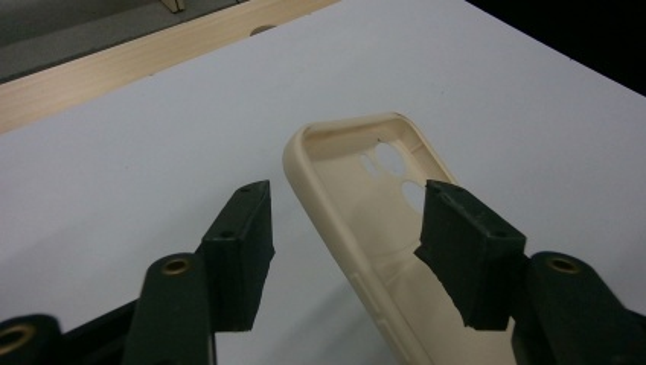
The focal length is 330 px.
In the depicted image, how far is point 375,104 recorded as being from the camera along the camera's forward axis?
325 millimetres

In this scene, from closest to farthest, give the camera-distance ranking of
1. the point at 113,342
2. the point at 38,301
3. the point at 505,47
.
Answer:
the point at 113,342 → the point at 38,301 → the point at 505,47

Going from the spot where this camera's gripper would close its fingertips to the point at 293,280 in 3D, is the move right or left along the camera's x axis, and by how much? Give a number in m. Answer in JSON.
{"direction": "left", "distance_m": 0.029}

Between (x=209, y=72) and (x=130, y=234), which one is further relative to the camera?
(x=209, y=72)

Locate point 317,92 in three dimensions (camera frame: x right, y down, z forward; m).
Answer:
(-0.005, -0.091, 0.329)

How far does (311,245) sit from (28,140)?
250mm

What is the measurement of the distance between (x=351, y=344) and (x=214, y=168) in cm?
16.8

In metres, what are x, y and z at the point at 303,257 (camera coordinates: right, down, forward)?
(-0.013, 0.053, 0.233)

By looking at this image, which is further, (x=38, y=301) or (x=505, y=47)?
(x=505, y=47)

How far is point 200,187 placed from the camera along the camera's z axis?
0.846 ft

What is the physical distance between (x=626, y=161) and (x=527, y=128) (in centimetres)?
9.0

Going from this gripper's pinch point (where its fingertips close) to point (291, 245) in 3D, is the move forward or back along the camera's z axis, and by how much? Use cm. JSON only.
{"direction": "forward", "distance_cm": 12.4}

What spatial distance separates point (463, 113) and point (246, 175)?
0.718 ft

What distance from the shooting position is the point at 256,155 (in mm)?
280

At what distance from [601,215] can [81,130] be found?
0.44 m

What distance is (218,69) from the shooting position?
337mm

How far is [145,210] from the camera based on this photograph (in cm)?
24.4

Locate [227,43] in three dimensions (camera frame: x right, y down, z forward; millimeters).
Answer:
(-113, -167, 393)

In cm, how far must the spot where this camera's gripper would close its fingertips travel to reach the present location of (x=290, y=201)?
14.9

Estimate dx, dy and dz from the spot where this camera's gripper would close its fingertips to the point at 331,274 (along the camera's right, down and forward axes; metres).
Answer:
(-0.004, 0.056, 0.114)

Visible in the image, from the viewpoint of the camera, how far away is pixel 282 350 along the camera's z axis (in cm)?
19.9

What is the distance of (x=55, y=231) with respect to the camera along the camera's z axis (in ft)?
0.75

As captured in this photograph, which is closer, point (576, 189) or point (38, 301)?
point (38, 301)

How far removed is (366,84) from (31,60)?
1.57 meters

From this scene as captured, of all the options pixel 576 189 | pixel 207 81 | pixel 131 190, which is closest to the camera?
pixel 131 190

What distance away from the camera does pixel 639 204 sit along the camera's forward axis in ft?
0.91

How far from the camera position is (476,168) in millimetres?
290
